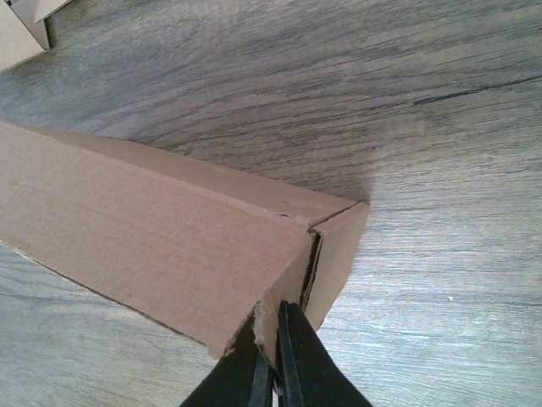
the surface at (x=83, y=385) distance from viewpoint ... 318mm
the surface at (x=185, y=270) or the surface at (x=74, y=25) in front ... The surface at (x=185, y=270)
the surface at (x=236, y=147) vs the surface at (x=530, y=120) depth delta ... 64mm
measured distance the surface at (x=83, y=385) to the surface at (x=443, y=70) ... 392mm
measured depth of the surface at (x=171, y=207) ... 99mm
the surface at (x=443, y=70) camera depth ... 157mm
